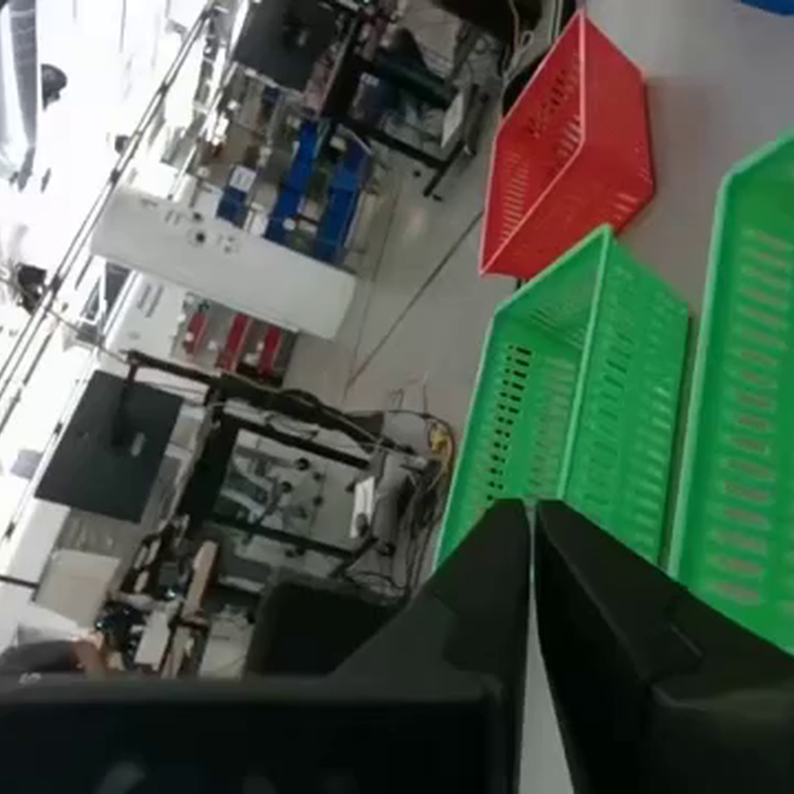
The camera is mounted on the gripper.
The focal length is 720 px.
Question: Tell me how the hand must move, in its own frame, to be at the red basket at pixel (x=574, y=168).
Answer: 2.0 inches to the right, 1.7 inches up and 13.3 inches forward

